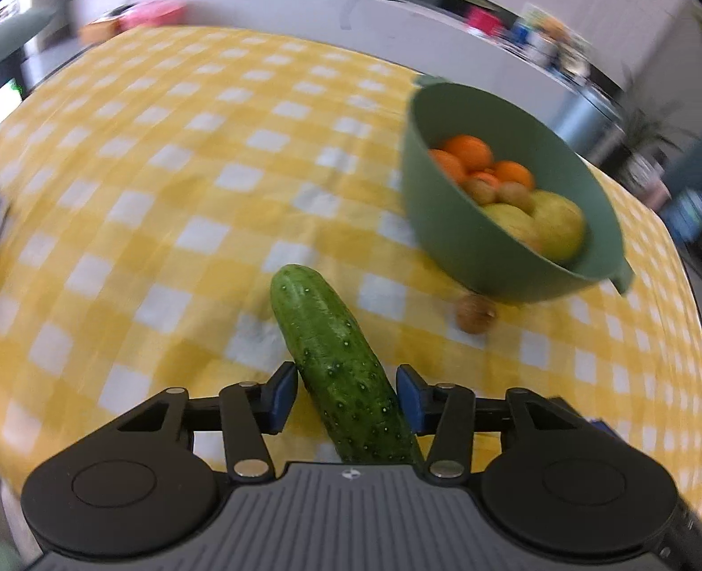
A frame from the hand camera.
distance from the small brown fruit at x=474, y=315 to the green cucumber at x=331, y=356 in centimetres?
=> 10.3 cm
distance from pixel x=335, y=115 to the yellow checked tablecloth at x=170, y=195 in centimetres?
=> 17.7 cm
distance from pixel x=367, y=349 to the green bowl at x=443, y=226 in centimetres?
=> 8.7 cm
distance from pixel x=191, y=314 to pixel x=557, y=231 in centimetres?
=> 25.8 cm
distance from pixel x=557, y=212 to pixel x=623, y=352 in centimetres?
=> 17.2 cm
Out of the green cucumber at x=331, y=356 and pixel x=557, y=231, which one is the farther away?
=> Pixel x=557, y=231
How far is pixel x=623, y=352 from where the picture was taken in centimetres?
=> 24.7 cm
